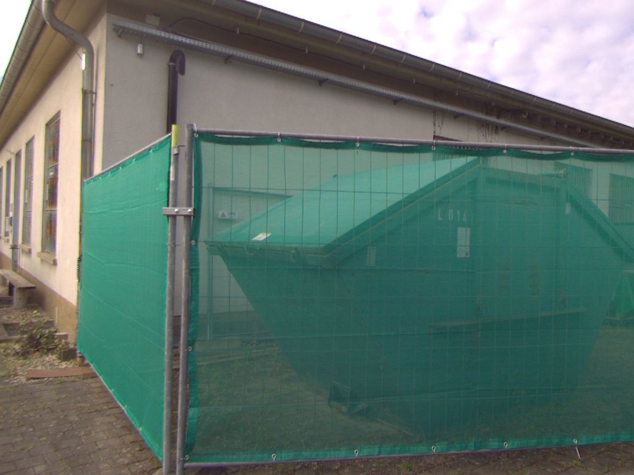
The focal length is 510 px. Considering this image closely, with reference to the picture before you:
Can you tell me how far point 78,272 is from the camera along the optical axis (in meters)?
5.47

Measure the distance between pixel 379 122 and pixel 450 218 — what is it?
5.03 m

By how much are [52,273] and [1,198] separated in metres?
10.2

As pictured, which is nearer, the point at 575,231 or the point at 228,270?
the point at 228,270

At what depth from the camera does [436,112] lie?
8840 millimetres

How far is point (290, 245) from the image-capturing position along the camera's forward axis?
301cm

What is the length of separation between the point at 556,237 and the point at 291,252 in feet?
5.66

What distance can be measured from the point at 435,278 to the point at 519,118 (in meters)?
8.09

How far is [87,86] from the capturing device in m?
5.93

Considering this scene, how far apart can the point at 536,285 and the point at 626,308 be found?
0.60 metres

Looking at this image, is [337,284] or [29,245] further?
[29,245]

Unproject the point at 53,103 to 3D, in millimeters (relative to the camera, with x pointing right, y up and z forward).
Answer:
(-4164, 2034, 8118)

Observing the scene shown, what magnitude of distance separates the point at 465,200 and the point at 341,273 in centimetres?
101

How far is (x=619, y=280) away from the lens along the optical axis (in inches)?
130

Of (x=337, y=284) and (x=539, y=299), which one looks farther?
(x=539, y=299)

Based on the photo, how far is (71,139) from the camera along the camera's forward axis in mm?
6829

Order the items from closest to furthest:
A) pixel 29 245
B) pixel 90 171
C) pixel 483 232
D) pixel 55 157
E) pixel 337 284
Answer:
pixel 337 284, pixel 483 232, pixel 90 171, pixel 55 157, pixel 29 245

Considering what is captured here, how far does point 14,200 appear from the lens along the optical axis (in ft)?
45.8

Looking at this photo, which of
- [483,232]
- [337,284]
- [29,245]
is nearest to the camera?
[337,284]

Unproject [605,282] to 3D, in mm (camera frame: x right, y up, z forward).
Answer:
(1838, -276, 3246)

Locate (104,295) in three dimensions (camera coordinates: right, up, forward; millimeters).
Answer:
(-1674, -443, 4065)

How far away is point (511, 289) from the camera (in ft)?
10.8

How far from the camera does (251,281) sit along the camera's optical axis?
112 inches
